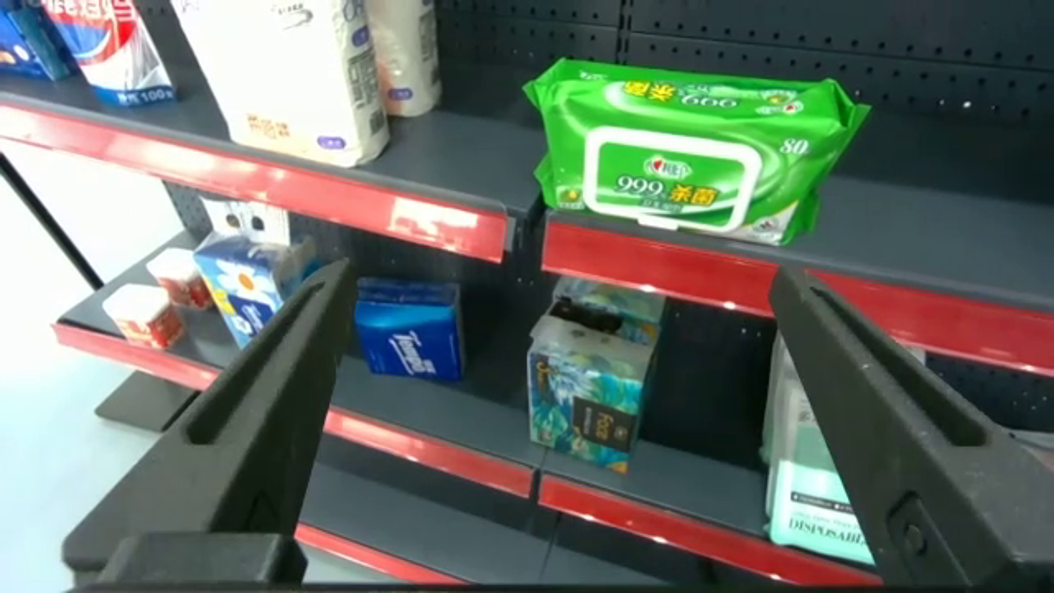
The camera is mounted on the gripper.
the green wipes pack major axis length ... 18.8 cm
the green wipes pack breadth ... 10.8 cm
